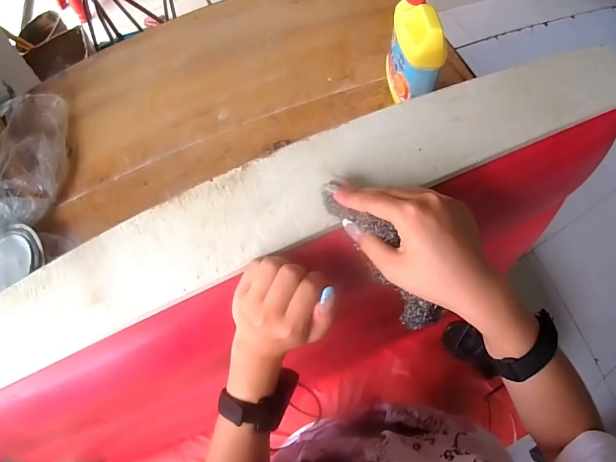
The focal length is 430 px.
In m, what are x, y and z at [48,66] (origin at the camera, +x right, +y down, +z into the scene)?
(-1.171, -0.737, 1.528)

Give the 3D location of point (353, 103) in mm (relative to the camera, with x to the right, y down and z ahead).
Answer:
(83, -243, 778)

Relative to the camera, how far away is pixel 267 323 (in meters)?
0.34

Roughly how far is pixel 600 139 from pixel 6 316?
0.72 meters

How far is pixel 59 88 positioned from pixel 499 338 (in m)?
0.99

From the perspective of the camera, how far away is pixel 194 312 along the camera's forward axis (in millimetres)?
381

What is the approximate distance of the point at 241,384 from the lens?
14.82 inches

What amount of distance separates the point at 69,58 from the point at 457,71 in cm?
166.5

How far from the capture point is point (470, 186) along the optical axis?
0.40 meters

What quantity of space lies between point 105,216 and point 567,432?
76.0 cm

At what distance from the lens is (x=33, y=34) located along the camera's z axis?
1.51 m

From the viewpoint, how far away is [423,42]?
56.8cm

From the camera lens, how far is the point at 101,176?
0.75m

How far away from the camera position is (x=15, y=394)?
1.132 ft

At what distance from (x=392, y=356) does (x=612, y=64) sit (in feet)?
2.51

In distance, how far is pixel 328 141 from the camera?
40.3 cm

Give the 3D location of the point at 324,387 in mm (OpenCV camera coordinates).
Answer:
(35, 361, 933)
